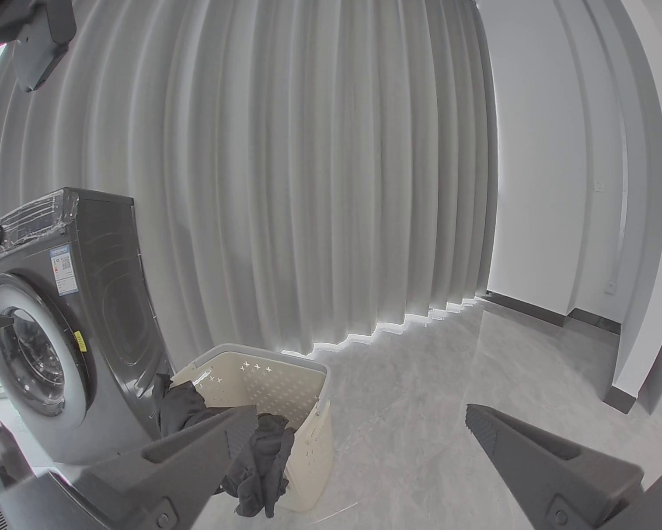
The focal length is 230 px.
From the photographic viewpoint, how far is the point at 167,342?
2.686 ft

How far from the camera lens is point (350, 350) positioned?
45.89 inches

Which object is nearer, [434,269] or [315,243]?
[315,243]

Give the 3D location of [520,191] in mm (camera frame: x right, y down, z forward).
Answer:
(1413, -611, 1353)

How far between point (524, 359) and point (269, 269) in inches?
53.94

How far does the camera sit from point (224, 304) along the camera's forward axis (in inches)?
38.22

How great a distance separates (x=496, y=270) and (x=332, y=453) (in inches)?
73.05

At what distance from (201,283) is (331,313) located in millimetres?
634

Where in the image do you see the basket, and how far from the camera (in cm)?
(264, 384), 61.2 cm

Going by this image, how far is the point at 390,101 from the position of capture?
1080mm

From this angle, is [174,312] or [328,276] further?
[328,276]

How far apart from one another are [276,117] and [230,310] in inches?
34.21

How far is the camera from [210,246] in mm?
903

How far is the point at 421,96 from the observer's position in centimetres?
112.8

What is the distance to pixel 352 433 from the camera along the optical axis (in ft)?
2.09

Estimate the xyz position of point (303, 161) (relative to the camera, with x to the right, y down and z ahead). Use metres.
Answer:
(-0.125, -0.446, 0.955)

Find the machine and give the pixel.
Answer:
[55,307]

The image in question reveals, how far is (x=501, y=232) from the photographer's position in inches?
61.16

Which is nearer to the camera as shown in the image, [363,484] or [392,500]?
[392,500]
